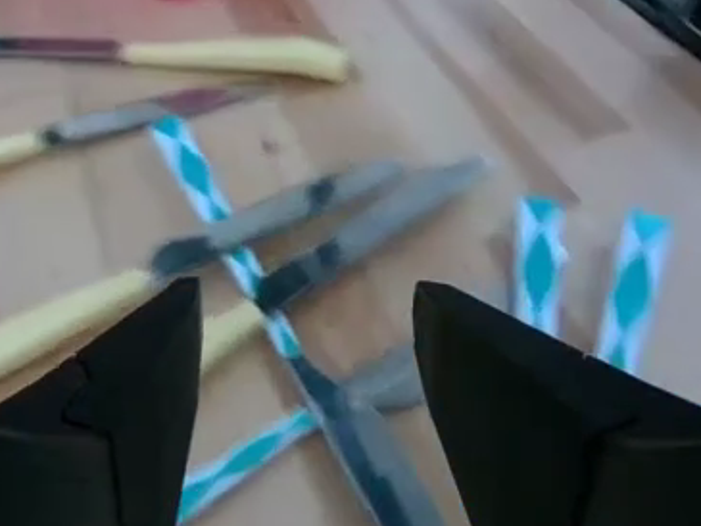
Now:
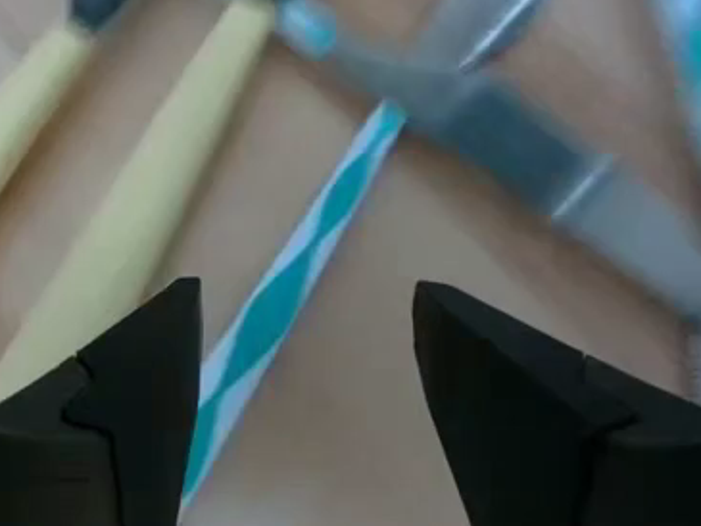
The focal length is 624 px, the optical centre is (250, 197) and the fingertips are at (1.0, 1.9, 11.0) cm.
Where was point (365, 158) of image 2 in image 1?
[279, 436]
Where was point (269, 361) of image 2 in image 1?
out of view
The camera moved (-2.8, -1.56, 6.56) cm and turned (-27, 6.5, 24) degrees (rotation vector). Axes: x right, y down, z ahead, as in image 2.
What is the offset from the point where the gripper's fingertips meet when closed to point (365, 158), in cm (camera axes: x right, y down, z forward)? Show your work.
Match in image 1: (279, 436)
Lens distortion: small
Corrected for the turn = (279, 436) rotated by (27, -6.5, -24) degrees = (239, 123)
Disparity in x = 239 − 365 = -126 px
Pixels from centre = 239 − 250 = -11 px
Depth = (focal length × move right − pixels from centre × move ahead) ÷ disparity = (624 × (-2.8) − (-11) × 6.56) ÷ (-126) = (-1747.2 − (-72.16)) ÷ (-126) = -1675.04 ÷ (-126) = 13.3 cm
Right of the camera = (x − centre x) × depth ÷ focal length = (365 − 250) × 13.3 ÷ 624 = 2.5 cm
Down from the camera = (y − centre y) × depth ÷ focal length = (158 − 197) × 13.3 ÷ 624 = -0.8 cm
Offset = (right, down, depth) − fingertips = (2.5, -0.8, 13.3) − (1.0, 1.9, 11.0) = (1.5, -2.7, 2.3) cm
Would closing now pinch that exact spot? no
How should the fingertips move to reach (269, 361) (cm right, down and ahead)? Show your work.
Match in image 1: out of view, so can't triangulate
Estimated depth ≈ 12.4 cm
Right of the camera = (x − centre x) × depth ÷ focal length = (269 − 250) × 12.4 ÷ 624 = 0.4 cm
Down from the camera = (y − centre y) × depth ÷ focal length = (361 − 197) × 12.4 ÷ 624 = 3.3 cm
Offset = (right, down, depth) − fingertips = (0.4, 3.3, 12.4) − (1.0, 1.9, 11.0) = (-0.6, 1.4, 1.4) cm
Would closing now pinch that exact spot? maybe
